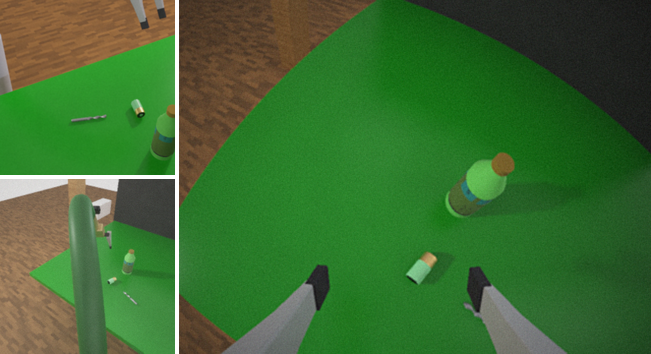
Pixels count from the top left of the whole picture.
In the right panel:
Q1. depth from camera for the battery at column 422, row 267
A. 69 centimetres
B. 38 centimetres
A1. B

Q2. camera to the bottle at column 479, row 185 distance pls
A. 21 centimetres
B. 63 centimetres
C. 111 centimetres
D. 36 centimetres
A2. D

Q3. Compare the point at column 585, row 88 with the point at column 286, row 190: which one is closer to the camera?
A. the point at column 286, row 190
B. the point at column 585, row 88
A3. A

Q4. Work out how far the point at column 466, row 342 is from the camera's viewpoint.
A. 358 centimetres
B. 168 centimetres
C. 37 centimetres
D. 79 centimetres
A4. C

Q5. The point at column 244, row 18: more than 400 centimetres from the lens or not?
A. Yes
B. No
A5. B

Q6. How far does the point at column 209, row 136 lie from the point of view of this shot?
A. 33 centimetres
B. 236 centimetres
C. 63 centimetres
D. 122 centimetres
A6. D

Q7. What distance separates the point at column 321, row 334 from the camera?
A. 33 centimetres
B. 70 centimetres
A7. A

